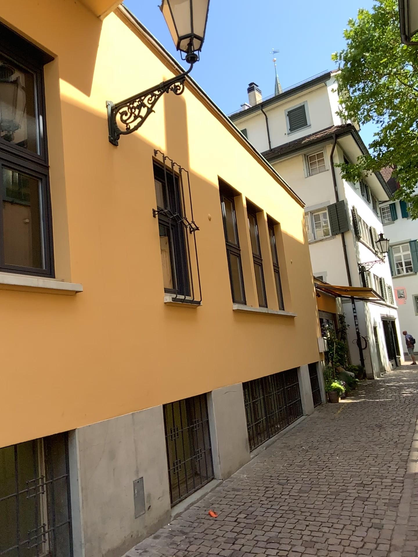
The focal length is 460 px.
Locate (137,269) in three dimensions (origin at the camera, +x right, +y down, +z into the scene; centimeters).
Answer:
(-71, -7, 452)

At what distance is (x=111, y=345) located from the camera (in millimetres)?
3959

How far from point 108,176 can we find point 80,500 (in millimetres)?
2755

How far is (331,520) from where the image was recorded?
155 inches

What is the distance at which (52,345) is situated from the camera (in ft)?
11.0

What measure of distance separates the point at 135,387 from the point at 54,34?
316 centimetres

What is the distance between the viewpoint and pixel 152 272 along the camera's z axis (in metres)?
4.78

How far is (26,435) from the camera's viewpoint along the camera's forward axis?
3.05 meters

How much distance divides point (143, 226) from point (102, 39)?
1.89 meters

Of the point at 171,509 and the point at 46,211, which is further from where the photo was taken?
the point at 171,509

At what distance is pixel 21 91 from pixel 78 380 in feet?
8.25

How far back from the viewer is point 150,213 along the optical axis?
4914mm

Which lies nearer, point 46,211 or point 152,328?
point 46,211

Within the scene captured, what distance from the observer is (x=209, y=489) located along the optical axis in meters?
4.96

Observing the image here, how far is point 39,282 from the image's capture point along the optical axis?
10.8 feet

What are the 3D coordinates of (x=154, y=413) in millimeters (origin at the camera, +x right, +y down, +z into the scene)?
(-515, 1272, 4320)

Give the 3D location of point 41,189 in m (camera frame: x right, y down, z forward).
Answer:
(-1.40, -0.73, 3.84)

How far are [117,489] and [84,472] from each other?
1.22ft

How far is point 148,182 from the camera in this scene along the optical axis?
4.95 m

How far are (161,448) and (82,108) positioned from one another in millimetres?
3196
